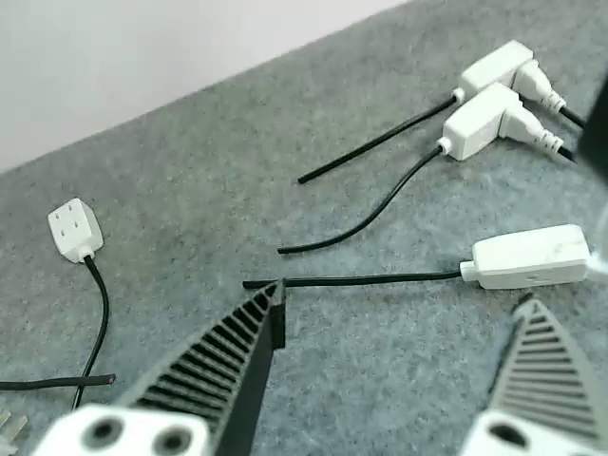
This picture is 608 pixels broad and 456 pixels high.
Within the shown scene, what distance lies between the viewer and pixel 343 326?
235 mm

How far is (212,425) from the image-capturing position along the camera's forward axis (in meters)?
0.079

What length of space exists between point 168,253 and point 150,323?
54 millimetres

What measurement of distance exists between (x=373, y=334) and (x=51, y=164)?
14.64 inches

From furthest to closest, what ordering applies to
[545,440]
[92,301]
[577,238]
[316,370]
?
[92,301], [316,370], [577,238], [545,440]

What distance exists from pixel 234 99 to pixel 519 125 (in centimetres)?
24.8

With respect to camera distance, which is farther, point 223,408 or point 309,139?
point 309,139

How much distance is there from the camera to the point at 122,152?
405mm

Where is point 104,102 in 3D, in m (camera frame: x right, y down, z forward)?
(-0.194, -0.123, 0.420)

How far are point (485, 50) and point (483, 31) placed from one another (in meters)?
0.028

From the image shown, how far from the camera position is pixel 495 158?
27.4 centimetres

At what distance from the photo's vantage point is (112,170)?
39.1 cm

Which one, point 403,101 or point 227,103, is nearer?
point 403,101

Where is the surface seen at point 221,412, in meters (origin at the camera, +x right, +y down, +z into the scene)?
(-0.016, 0.035, 0.082)

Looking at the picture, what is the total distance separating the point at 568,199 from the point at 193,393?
237 millimetres

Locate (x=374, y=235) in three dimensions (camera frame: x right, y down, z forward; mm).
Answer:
(44, 4, 265)

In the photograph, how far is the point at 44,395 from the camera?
0.871ft

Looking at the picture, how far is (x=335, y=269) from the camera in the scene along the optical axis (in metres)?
0.258

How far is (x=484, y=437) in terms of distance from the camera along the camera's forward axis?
6.9 centimetres

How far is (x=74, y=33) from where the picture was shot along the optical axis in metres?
0.374

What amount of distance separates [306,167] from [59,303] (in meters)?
0.203

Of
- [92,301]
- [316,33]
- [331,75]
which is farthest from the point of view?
[316,33]

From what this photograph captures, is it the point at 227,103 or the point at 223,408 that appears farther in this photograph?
the point at 227,103
